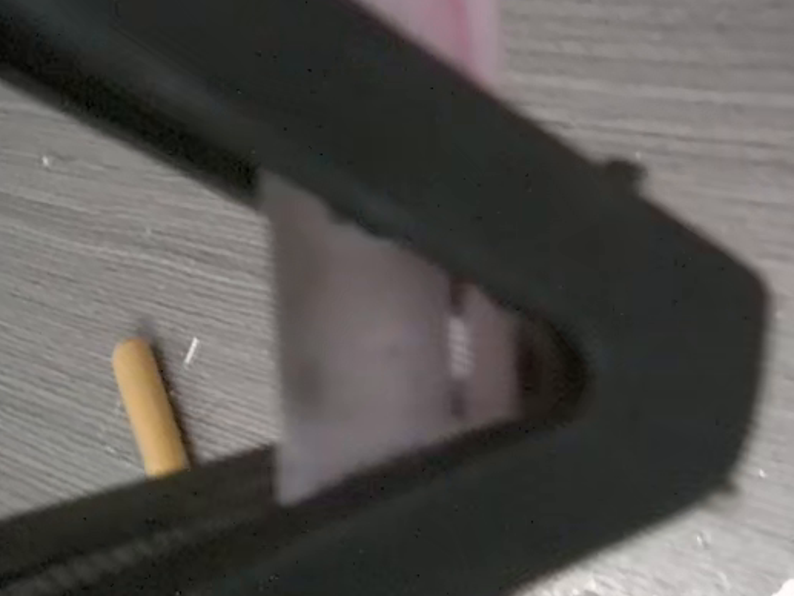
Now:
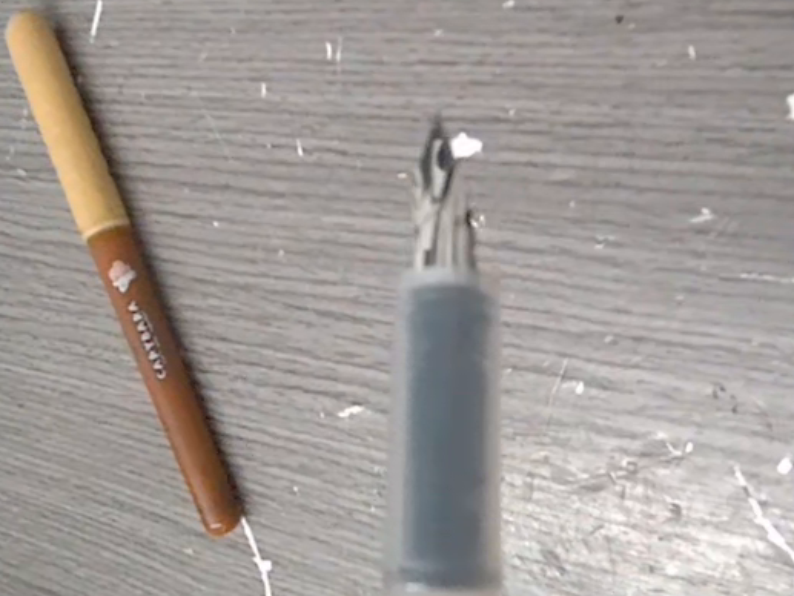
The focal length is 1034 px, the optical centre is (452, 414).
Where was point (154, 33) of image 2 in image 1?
[244, 375]
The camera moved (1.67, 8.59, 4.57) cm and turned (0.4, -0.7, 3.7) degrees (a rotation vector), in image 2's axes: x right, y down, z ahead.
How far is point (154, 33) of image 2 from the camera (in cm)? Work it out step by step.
Match in image 1: (244, 375)
Lens distortion: small, but non-square pixels can throw off triangulation
Depth by eye ≈ 25.9 cm
